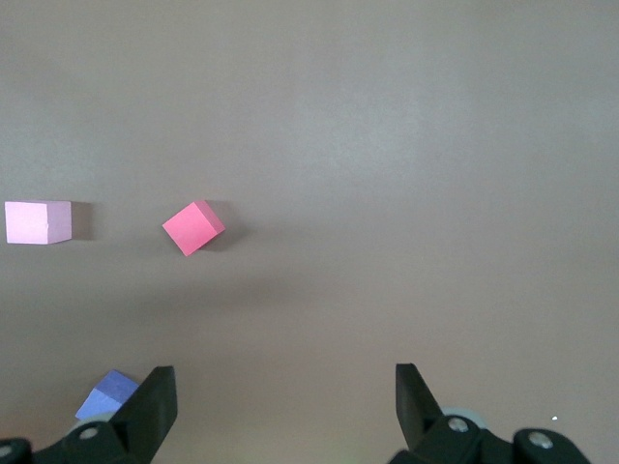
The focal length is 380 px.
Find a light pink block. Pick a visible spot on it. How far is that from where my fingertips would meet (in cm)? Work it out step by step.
Where the fingertips would meet: at (287, 369), depth ≈ 16.4 cm
Light pink block: at (35, 222), depth ≈ 54.5 cm
Ahead = object depth − fingertip depth = 54.5 − 16.4 = 38.1 cm
Right of the fingertips ≈ -39.6 cm
Down from the fingertips ≈ -7.5 cm
Total distance = √(ahead² + right² + down²) = √(38.1² + (-39.6)² + (-7.5)²) = 55.5 cm
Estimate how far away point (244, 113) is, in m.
0.589
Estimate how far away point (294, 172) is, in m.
0.604
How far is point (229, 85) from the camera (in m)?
0.582
